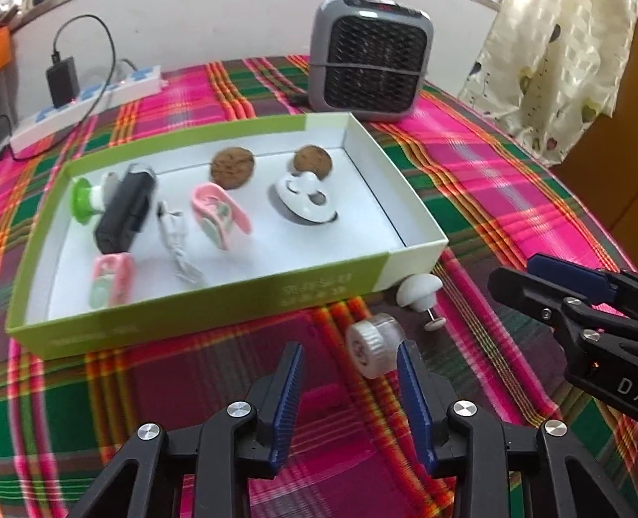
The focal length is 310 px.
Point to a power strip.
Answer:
(84, 105)

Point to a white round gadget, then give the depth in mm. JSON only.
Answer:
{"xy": [305, 201], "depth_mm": 182}

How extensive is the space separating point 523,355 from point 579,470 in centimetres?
12.6

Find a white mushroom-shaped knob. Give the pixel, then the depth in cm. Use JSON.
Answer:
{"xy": [421, 291], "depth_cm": 14.9}

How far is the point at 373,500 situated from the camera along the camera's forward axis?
102 mm

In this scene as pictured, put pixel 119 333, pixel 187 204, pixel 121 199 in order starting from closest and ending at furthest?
pixel 119 333 → pixel 121 199 → pixel 187 204

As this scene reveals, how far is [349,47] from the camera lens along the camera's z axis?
0.234 m

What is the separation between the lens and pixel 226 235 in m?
0.178

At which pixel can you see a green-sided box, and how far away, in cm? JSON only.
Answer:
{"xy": [210, 304], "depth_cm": 12.9}

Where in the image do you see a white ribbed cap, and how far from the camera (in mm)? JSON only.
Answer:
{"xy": [374, 344], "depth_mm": 123}

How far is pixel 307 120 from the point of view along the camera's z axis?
0.226 metres

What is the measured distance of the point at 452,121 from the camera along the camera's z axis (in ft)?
1.136

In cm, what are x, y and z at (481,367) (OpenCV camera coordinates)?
(8.8, 5.9, 14.5)

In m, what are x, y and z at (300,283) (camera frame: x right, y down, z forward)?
(-0.008, 0.011, 0.137)

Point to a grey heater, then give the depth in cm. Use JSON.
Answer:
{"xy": [373, 65], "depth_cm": 24.8}

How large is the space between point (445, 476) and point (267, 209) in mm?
179

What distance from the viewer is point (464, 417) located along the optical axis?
0.068 metres

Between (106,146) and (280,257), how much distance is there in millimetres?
241

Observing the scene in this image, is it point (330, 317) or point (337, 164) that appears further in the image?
point (337, 164)

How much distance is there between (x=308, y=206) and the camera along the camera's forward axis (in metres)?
0.181

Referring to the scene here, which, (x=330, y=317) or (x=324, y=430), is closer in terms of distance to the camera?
(x=324, y=430)

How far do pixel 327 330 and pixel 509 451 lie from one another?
0.352 feet

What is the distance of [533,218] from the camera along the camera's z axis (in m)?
0.236
